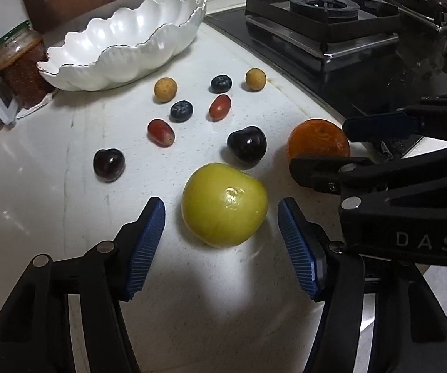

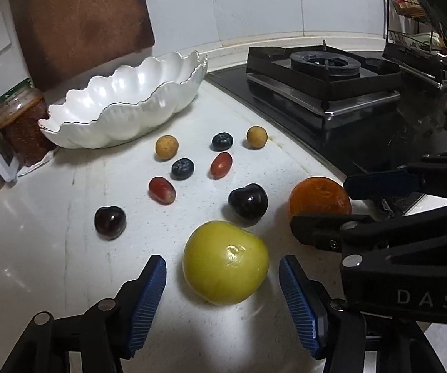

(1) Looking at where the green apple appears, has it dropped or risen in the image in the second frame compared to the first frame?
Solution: dropped
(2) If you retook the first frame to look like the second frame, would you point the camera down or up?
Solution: up
